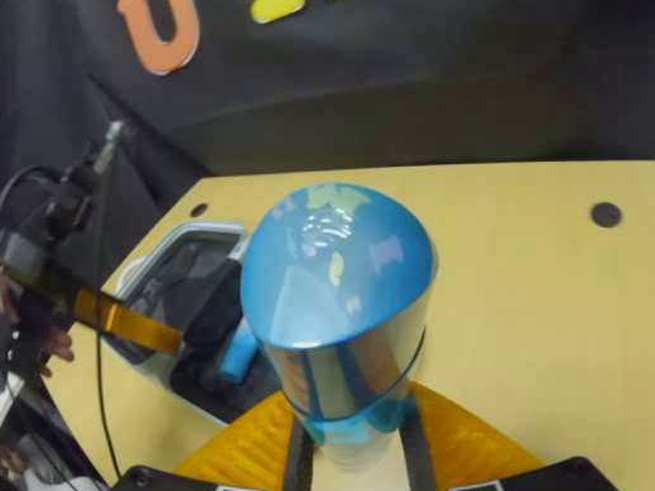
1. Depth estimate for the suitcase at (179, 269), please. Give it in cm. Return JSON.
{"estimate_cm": 75.6}
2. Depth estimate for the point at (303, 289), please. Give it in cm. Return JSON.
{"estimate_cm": 7.0}
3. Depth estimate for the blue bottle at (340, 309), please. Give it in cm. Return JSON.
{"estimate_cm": 6.7}
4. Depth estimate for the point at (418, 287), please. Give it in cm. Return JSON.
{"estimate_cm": 7.1}
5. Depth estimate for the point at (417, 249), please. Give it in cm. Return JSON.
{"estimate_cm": 7.5}
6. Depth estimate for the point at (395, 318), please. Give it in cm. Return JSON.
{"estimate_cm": 6.8}
